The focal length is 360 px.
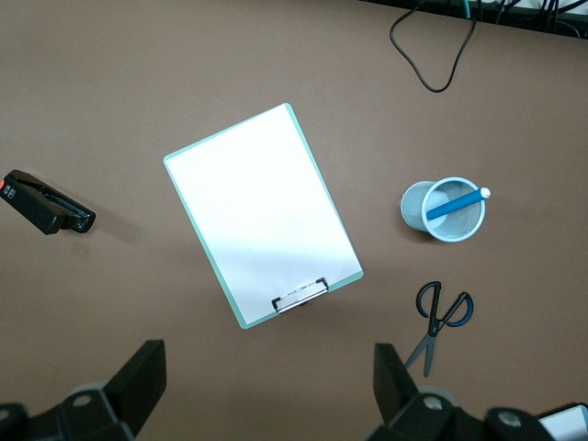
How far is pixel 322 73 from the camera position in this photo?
567 mm

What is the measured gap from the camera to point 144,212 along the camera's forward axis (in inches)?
22.58

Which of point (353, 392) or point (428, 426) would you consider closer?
point (428, 426)

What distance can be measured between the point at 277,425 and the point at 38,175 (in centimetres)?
57.0

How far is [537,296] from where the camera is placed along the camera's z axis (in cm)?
59.7

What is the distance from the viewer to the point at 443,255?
589 mm

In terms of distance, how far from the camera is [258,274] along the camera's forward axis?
581mm

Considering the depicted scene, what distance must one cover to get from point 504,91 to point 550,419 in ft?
1.806

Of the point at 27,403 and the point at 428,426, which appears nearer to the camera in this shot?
the point at 428,426

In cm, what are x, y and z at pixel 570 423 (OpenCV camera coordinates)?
(45.6, 33.5, 58.9)

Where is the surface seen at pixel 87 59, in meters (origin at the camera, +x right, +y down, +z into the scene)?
(-0.330, -0.258, 0.557)

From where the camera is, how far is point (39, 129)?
561 millimetres

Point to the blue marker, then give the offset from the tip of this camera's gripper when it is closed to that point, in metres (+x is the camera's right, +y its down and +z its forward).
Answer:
(456, 203), offset (0.237, -0.086, 0.337)

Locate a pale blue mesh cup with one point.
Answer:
(414, 207)

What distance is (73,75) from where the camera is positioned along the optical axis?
55.8 cm

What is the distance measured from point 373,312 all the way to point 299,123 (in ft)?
1.096

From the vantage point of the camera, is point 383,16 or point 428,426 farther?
point 383,16

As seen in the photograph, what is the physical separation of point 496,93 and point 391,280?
351 mm

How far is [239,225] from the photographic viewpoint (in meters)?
0.576
